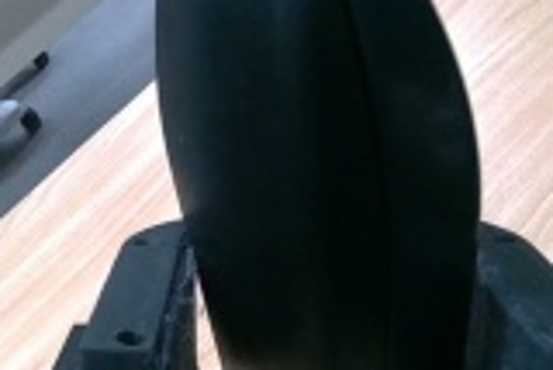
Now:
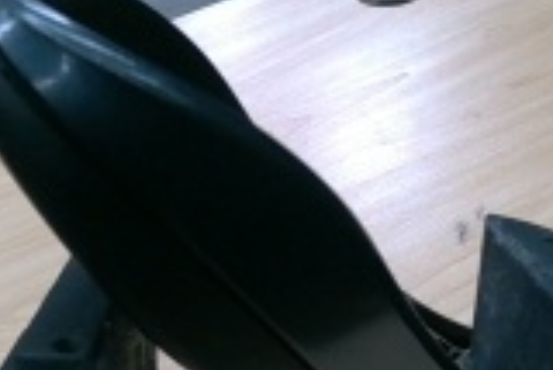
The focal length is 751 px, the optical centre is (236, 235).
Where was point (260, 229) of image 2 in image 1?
moved
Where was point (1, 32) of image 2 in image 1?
moved
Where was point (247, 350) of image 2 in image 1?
on the gripper
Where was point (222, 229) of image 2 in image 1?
moved
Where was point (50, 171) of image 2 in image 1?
on the gripper
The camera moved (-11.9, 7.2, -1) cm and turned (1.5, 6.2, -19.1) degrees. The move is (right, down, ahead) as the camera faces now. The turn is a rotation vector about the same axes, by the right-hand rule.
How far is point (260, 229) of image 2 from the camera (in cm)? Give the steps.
Match in image 1: it moved, so can't triangulate
Depth ~ 7.1 cm
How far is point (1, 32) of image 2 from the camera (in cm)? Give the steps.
Match in image 1: it moved, so can't triangulate
Depth ~ 6.7 cm
